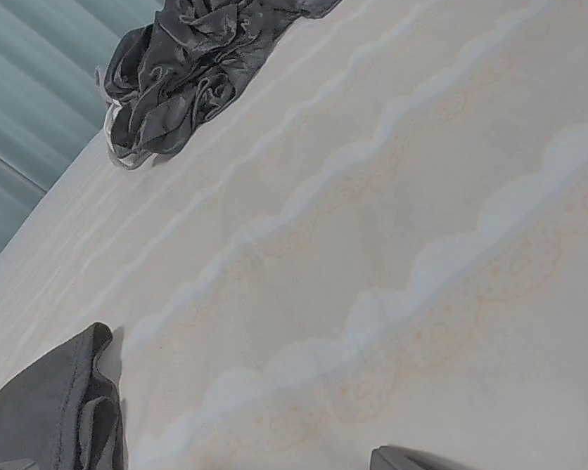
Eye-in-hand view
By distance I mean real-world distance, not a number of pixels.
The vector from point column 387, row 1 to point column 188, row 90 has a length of one hundred ninety-eight millimetres.
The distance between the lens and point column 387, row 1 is two hundred sixty-two millimetres.
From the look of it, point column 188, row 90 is three hundred forty-seven millimetres from the camera.
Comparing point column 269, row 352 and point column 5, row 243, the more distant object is point column 5, row 243.
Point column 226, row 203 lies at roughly two hundred sixteen millimetres from the camera.
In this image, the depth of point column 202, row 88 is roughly three hundred forty-three millimetres.
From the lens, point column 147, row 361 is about one hundred sixty-six millimetres away.
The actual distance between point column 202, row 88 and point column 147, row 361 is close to two hundred seventy-five millimetres.
